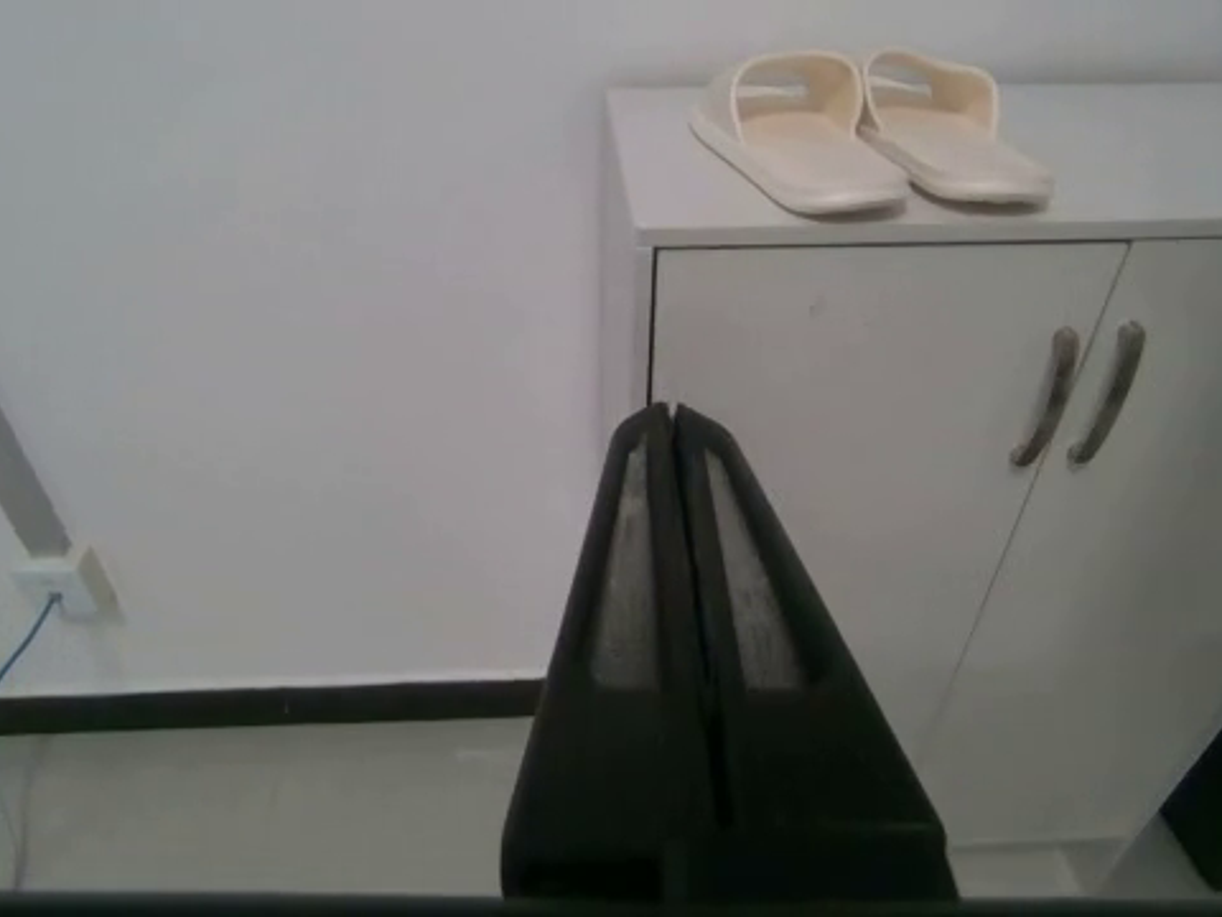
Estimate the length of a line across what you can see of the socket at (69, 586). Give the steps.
Actual size ≈ 8.9 cm
Edges: (26, 598), (105, 577)
Size in the image = √((105 - 26)² + (598 - 577)²) = 82 px
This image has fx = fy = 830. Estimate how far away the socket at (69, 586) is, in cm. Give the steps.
Depth = focal length · actual size / size in the image = 830 · 8.9 / 82 = 90.1 cm
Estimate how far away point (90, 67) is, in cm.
66.7
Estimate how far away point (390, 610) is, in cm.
103.5
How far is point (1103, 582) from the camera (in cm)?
65.1
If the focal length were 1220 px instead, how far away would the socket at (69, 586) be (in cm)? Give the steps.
Depth = focal length · actual size / size in the image = 1220 · 8.9 / 82 = 132.4 cm
